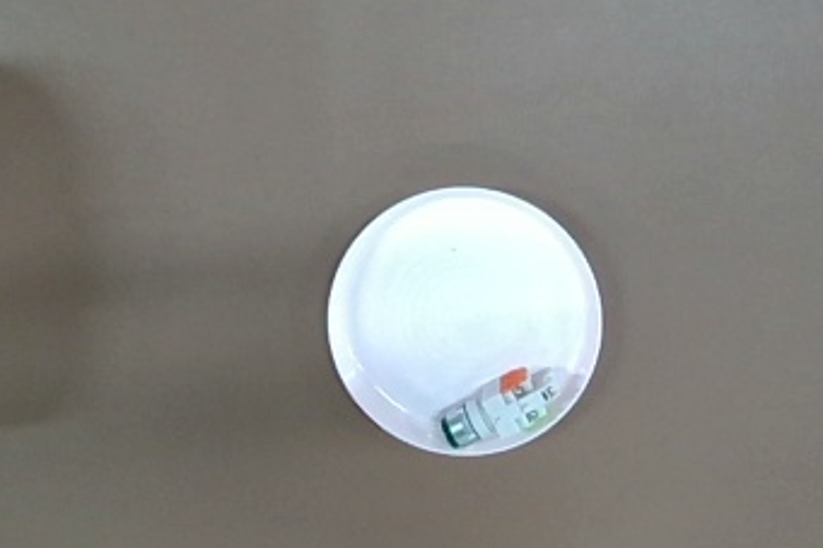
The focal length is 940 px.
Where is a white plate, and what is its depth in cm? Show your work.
Pixel: (462, 286)
Opposite edges: (329, 322), (602, 322)
Size in pixels = 602 - 329 = 273 px
Real size: about 18.4 cm
Distance = focal length * real size / size in pixels = 940 * 18.4 / 273 = 63.4 cm
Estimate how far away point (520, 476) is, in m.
0.658
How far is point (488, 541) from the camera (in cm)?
66.6
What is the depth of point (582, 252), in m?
0.632
